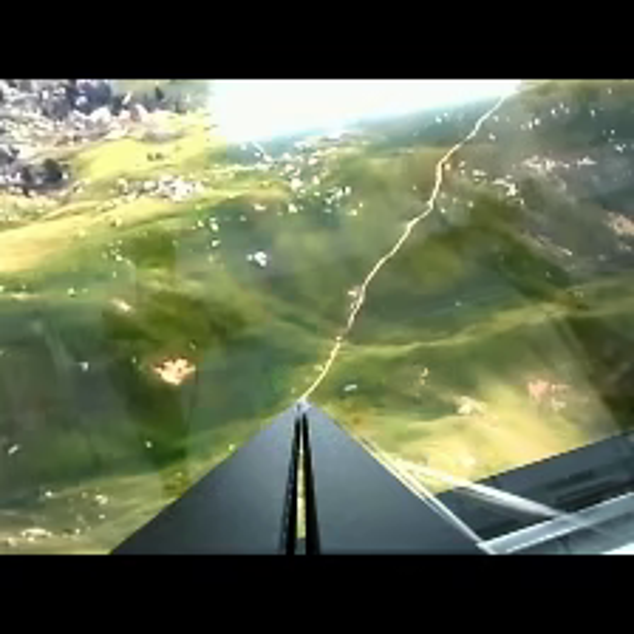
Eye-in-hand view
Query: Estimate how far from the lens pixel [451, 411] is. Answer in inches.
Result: about 15.7in
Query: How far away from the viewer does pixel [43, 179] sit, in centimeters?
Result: about 34.8cm
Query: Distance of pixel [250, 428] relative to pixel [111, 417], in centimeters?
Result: about 7.5cm
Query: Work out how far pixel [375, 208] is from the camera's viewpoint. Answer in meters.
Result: about 0.381m
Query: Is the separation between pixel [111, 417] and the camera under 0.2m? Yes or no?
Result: no
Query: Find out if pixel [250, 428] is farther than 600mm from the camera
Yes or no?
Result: no
